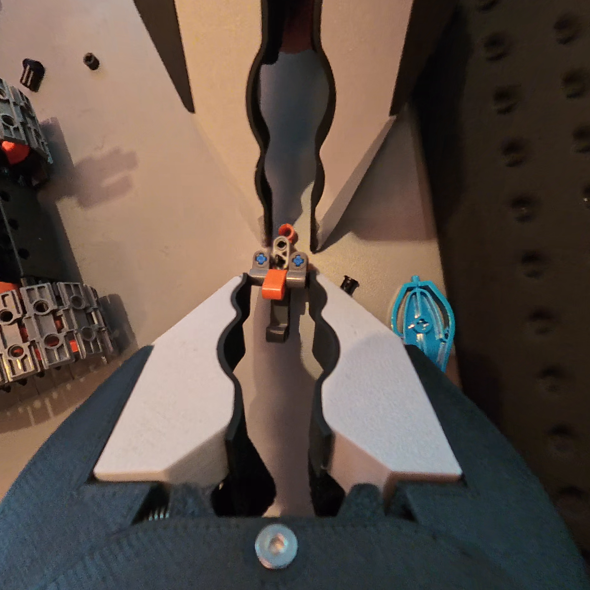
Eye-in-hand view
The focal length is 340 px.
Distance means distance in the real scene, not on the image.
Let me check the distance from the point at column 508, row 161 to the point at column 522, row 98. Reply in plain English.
The point at column 508, row 161 and the point at column 522, row 98 sit about 2.5 centimetres from each other.

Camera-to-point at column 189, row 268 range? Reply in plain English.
The z-distance from the camera to the point at column 189, row 268 is 17.9 centimetres.

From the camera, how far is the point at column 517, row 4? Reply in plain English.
The range from the camera to the point at column 517, row 4 is 14.2 centimetres.

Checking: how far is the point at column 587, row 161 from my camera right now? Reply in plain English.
The z-distance from the camera to the point at column 587, row 161 is 13.3 centimetres.

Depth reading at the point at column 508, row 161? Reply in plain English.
Seen from the camera, the point at column 508, row 161 lies at a depth of 13.8 centimetres.

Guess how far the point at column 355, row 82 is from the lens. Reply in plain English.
The distance from the camera to the point at column 355, row 82 is 11.0 centimetres.

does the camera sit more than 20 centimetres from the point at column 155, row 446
No

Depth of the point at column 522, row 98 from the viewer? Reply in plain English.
The scene depth at the point at column 522, row 98 is 13.9 centimetres.

